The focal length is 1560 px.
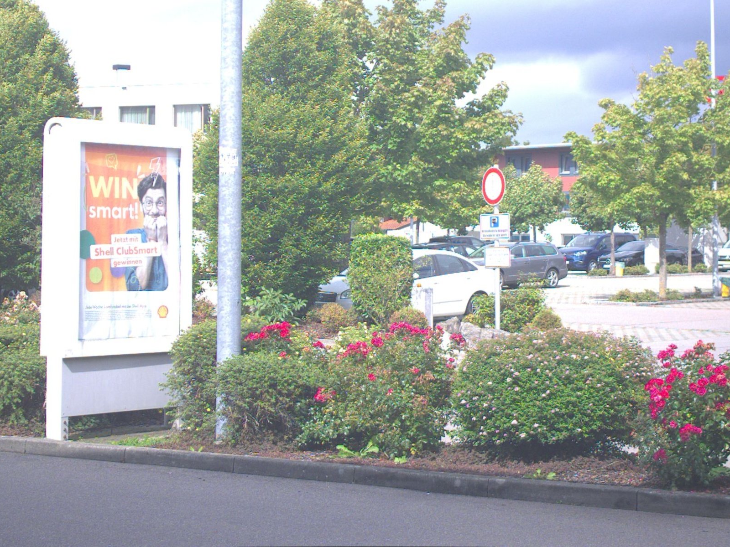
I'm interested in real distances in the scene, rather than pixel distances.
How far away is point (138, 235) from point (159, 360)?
113cm

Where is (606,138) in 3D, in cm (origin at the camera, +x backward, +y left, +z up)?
(-3869, -597, 332)

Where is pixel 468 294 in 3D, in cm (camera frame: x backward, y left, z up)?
(-3001, -199, -39)

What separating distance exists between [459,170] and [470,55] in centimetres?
239

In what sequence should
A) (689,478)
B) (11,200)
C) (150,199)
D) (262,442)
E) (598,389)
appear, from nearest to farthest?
1. (689,478)
2. (598,389)
3. (262,442)
4. (150,199)
5. (11,200)

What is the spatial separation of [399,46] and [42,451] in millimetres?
19926

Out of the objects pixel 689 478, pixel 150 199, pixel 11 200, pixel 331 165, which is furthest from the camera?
pixel 11 200

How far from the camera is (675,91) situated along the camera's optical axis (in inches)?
1499

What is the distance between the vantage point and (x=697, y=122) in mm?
38094

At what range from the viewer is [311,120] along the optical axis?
26.4 m

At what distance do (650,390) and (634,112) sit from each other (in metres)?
28.9

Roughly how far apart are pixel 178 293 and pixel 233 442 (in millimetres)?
2378

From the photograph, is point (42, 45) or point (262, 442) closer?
point (262, 442)

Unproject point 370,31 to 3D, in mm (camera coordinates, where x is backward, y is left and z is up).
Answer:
(-30976, -103, 4779)

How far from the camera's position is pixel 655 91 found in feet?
127

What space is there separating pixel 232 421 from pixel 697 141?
1106 inches

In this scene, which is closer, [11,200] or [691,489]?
[691,489]

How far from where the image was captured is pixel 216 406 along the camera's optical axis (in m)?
12.8

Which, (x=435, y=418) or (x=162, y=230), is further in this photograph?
(x=162, y=230)

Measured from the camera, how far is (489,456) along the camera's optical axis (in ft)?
34.8

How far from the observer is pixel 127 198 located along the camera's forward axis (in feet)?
43.8

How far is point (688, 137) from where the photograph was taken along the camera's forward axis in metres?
38.0

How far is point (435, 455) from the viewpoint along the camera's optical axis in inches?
423
